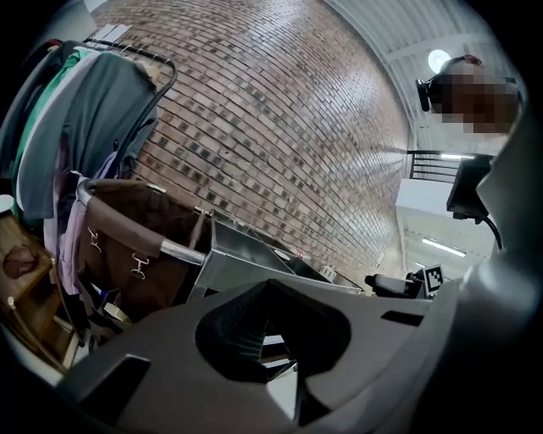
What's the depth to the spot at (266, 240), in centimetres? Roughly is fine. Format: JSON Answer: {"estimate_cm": 70}
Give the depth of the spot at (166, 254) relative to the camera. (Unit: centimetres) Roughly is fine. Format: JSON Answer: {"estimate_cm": 18}
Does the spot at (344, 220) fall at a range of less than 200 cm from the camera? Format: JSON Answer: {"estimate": true}
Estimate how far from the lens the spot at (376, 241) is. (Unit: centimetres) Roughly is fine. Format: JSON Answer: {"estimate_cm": 169}
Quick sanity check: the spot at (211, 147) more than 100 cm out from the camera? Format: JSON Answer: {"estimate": false}
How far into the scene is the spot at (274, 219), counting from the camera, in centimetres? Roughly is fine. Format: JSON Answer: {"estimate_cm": 82}
